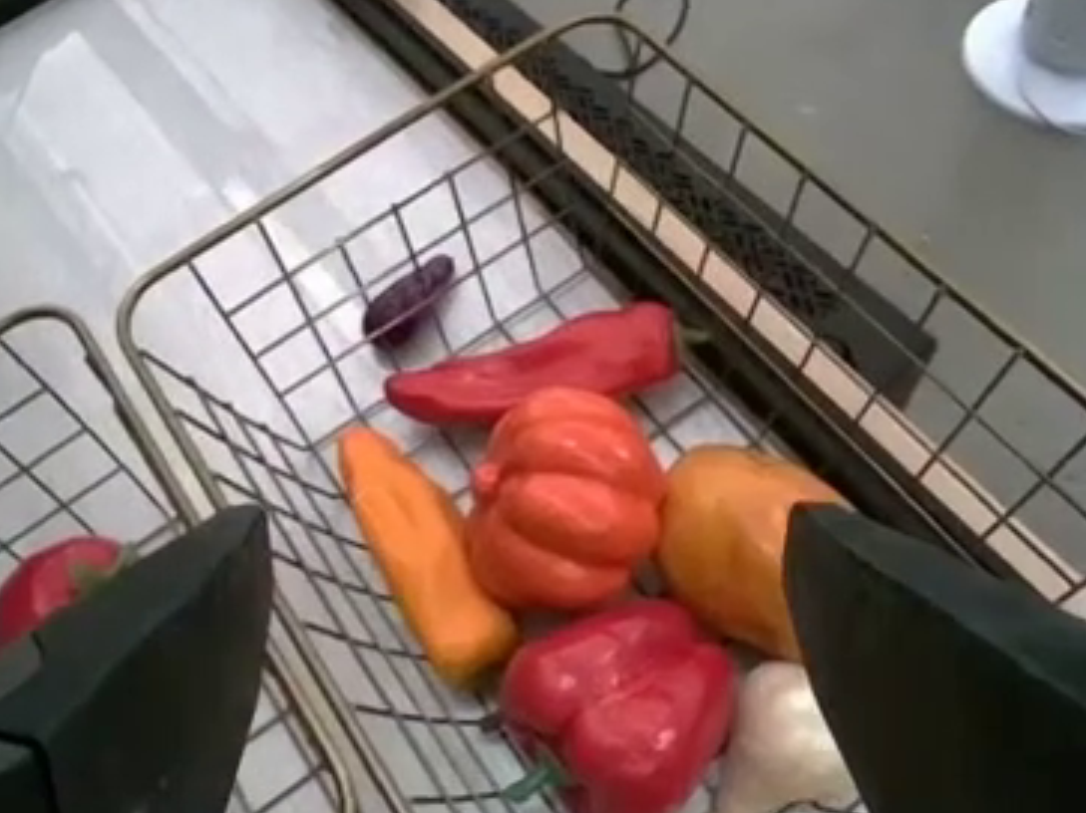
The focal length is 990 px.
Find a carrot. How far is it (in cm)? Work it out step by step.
Pixel: (426, 554)
Opposite edges: (360, 429), (487, 673)
Apparent size = sqrt((487 - 360)^2 + (673 - 429)^2) = 275 px
Real size: about 11.4 cm
Depth = focal length * real size / apparent size = 990 * 11.4 / 275 = 41.0 cm
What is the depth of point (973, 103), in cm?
153.3
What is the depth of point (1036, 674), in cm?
6.9
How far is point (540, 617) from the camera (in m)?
0.370
